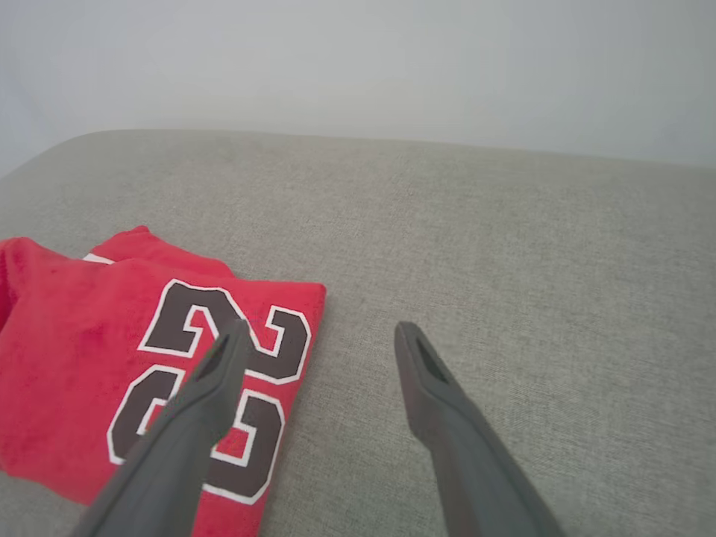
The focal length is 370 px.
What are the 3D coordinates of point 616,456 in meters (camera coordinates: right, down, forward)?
(0.111, 0.081, 0.168)

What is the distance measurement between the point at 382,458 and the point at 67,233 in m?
0.350

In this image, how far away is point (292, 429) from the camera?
183 mm

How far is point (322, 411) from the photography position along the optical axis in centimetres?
18.8

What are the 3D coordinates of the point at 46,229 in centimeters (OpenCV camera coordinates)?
(-31.2, -3.9, 33.4)

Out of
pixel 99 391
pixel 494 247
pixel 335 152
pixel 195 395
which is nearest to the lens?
pixel 195 395

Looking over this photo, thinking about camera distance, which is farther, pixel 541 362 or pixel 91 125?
pixel 91 125

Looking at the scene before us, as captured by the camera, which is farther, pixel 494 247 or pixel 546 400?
pixel 494 247

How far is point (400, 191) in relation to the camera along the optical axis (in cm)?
30.9

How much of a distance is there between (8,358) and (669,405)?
0.326 m

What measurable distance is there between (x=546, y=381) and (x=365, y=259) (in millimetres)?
124

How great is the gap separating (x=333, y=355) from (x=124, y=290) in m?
0.118

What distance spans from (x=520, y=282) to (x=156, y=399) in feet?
0.682

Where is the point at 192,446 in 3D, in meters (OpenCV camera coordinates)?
(-0.031, 0.034, 0.067)

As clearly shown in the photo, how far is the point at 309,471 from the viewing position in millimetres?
171

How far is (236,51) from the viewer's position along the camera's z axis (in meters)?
0.490

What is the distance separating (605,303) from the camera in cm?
21.9

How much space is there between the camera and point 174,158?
1.334 ft

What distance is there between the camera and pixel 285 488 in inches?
6.57

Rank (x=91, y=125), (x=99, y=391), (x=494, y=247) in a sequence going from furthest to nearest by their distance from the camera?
(x=91, y=125), (x=494, y=247), (x=99, y=391)

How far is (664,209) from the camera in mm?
276

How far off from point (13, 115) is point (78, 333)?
99.5cm

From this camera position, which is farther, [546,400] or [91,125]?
[91,125]
